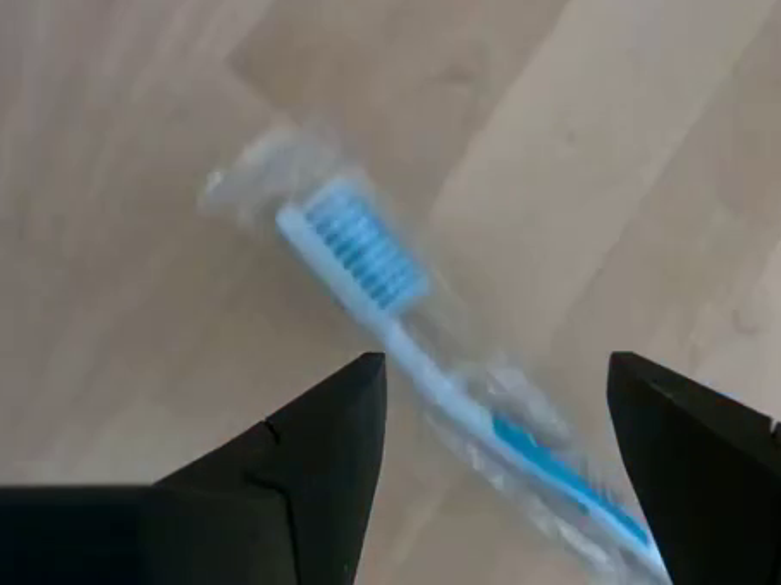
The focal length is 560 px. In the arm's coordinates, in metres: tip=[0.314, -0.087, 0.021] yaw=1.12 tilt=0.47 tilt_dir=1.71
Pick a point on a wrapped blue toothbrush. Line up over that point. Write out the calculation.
Wrapped blue toothbrush: at (408, 317)
Where the gripper would land: (450, 347)
Offset right in the picture ~ -0.011 m
Offset up in the picture ~ 0.008 m
Picture right, in the arm's axes = (cos(yaw), sin(yaw)) = (cos(1.12), sin(1.12)) = (0.436, 0.900)
Picture up, in the arm's axes = (-sin(yaw), cos(yaw)) = (-0.900, 0.436)
Move = offset right * picture right + offset up * picture up = -0.011 * (0.436, 0.900) + 0.008 * (-0.900, 0.436) = (-0.012, -0.006) m
Target = tip + move = (0.314, -0.087) + (-0.012, -0.006) = (0.302, -0.093) m
Length of the move = sqrt((-0.012)**2 + (-0.006)**2) = 0.013 m
Lined up already (within 0.02 m)? 0.013 < 0.02, so yes
